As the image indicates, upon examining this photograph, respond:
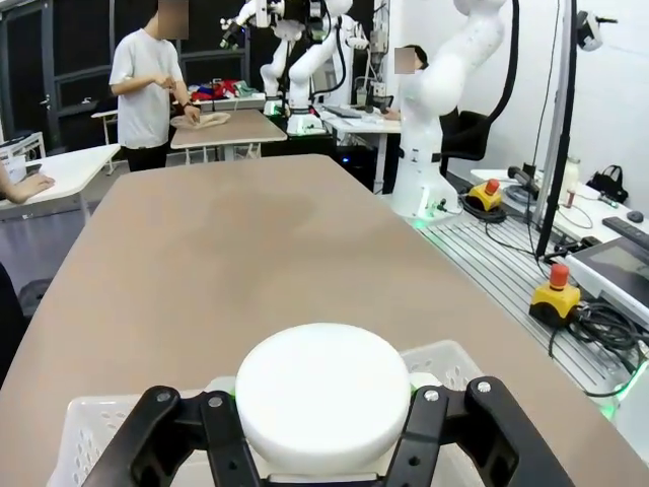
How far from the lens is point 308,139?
202.3cm

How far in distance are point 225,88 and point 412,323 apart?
4.19 m

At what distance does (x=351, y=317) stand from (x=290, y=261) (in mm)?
145

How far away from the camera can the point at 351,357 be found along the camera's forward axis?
0.361 ft

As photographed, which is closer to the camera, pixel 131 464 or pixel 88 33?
pixel 131 464

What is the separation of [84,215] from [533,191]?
1527 mm

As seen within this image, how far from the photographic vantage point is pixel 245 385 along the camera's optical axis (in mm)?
103

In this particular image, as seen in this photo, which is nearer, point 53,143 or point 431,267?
point 431,267

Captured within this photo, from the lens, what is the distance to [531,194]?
102.9 centimetres

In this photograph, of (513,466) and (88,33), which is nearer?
(513,466)

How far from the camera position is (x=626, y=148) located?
1879 millimetres

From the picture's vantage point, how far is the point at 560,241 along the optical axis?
0.84 m

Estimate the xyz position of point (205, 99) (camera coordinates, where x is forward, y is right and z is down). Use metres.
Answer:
(3.729, -1.321, -1.684)

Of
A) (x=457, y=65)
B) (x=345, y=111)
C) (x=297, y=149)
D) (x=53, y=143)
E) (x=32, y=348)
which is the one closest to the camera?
(x=32, y=348)

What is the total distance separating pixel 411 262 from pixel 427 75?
499mm

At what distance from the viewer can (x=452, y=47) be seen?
763mm

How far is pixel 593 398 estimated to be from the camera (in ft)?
1.38

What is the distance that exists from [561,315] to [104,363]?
0.70m

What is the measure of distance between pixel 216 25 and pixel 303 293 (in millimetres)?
4899

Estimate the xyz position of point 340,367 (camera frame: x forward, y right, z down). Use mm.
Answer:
(107, 5, 35)

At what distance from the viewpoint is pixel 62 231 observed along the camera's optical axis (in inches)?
102.85

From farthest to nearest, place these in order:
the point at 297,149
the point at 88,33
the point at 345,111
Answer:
the point at 88,33 > the point at 345,111 > the point at 297,149

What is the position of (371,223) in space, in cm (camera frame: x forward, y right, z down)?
(63.2, 8.4, -4.6)
